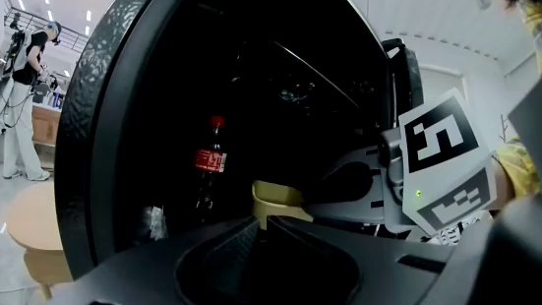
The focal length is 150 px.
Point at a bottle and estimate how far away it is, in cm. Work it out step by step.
Location: (210, 161)
Edge pixels: (195, 166), (223, 171)
Span in pixels = sqrt((223 - 195)^2 + (171 - 166)^2) = 28 px
Real span ≈ 4.3 cm
Depth = focal length * real span / span in pixels = 150 * 4.3 / 28 = 23.0 cm
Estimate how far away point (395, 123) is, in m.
0.195
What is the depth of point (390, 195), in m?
0.105
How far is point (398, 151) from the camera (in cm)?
10.7
